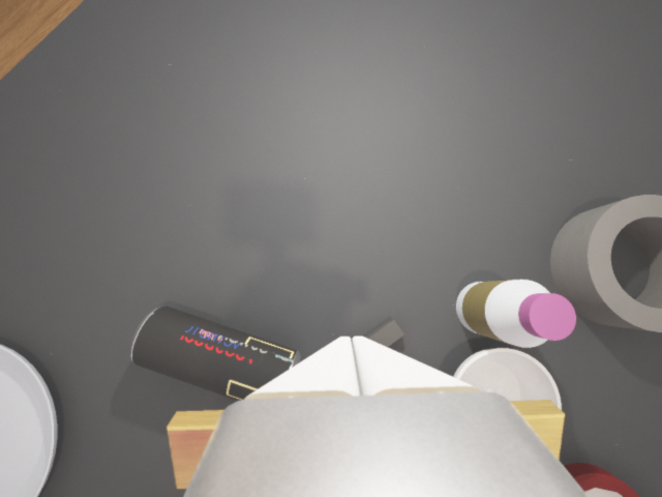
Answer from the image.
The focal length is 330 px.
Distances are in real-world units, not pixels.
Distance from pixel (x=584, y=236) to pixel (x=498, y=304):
11.5 cm
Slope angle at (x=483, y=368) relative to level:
1°
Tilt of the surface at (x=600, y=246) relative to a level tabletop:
0°
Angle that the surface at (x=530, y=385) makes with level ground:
57°
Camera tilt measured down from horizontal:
83°
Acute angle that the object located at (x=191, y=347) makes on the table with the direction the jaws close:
20°
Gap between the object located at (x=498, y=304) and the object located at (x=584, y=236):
5.0 cm
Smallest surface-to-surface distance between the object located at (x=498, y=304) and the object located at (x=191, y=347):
15.0 cm
